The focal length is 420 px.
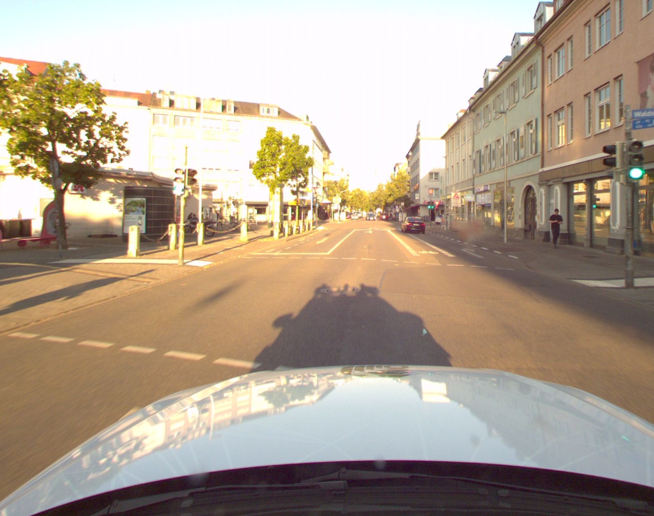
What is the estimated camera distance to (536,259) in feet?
45.1

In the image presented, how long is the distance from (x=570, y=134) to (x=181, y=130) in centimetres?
5677

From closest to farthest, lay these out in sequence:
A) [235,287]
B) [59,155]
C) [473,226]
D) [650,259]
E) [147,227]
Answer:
1. [235,287]
2. [650,259]
3. [59,155]
4. [147,227]
5. [473,226]

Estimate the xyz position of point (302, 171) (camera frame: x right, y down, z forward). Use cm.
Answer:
(-199, -739, 3555)

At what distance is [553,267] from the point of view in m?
11.7

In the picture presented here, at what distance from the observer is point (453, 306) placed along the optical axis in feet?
22.3

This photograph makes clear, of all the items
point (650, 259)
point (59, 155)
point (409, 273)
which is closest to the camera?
point (409, 273)

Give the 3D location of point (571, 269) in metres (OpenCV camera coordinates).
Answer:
(6.97, 0.32, 11.34)

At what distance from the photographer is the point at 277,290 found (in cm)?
855

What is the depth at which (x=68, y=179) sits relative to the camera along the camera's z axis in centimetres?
1810

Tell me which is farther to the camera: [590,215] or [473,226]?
[473,226]

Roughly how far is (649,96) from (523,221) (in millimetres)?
12977

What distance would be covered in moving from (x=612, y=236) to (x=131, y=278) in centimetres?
1631

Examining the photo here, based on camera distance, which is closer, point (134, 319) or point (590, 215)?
point (134, 319)

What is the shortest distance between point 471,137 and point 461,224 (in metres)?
9.41

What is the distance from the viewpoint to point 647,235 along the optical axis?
13658mm

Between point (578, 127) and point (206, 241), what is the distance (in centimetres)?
1910

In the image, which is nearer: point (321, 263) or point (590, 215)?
point (321, 263)

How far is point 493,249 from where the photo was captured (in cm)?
1860

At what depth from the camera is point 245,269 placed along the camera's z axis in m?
12.3

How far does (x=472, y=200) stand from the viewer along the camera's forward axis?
118 ft

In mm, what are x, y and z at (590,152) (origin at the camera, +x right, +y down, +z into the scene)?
(11281, -4446, 16396)

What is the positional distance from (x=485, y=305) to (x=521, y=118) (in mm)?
22039
